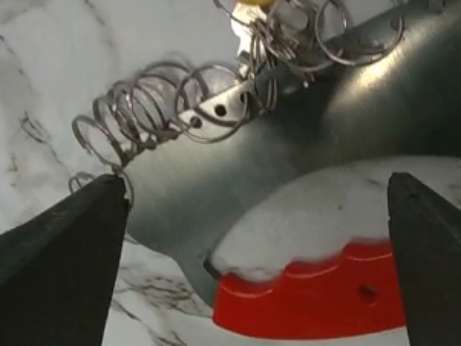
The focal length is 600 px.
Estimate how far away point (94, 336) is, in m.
0.121
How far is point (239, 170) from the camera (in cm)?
19.1
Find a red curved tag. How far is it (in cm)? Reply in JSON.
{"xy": [340, 296], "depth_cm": 18.8}
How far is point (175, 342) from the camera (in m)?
0.226
